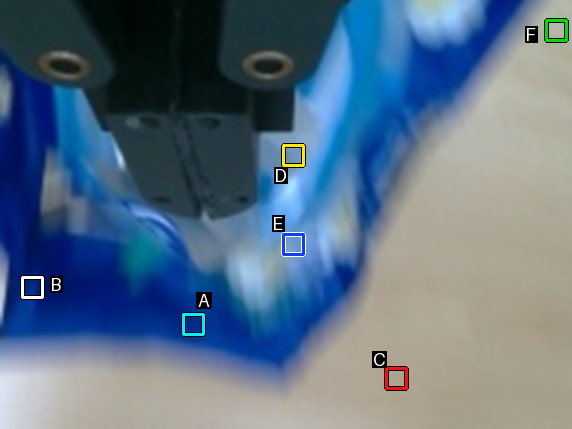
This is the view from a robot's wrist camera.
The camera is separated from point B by 18.8cm.
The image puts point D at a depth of 16.8cm.
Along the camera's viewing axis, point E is 18.4cm out.
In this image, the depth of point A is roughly 22.1cm.
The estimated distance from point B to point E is 8.1cm.
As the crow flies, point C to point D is 17.1cm.
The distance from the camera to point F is 20.0cm.
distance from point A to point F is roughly 15.5cm
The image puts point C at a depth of 30.1cm.
